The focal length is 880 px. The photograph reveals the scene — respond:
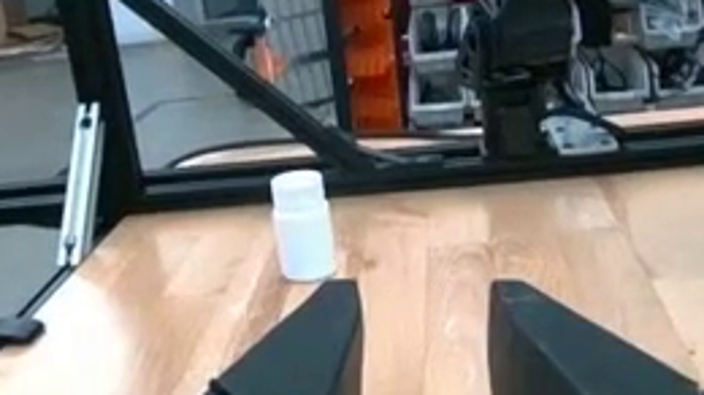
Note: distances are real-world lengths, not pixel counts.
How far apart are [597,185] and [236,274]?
0.301 meters

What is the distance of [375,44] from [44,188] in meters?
2.088

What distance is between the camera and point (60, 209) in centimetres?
80.5

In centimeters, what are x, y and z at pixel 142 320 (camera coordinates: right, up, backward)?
(-14.0, -8.2, -58.6)

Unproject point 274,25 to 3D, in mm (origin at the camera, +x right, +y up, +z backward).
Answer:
(-260, 577, -2922)

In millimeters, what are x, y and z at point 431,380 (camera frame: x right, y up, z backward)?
(42, -97, -474)

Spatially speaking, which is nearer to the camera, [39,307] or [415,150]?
[39,307]

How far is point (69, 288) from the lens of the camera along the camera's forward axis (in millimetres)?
651

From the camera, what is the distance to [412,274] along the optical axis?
0.604 metres

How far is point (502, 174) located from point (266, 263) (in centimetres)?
22.9

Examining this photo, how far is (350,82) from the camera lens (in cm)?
289.1

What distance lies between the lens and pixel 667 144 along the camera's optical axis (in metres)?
0.749

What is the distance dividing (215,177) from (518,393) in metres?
0.754

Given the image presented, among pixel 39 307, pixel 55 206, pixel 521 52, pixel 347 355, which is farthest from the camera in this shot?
pixel 55 206

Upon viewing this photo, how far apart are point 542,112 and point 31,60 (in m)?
4.778

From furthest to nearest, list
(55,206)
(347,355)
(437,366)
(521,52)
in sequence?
(55,206)
(521,52)
(437,366)
(347,355)

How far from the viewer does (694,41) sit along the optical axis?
2.222 m

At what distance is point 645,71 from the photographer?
90.91 inches

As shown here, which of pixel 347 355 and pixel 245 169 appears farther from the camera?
pixel 245 169

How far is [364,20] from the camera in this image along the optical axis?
2.814m

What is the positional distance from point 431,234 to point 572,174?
0.523 feet

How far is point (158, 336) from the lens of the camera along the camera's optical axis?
0.561m

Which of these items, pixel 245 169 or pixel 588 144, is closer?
pixel 588 144
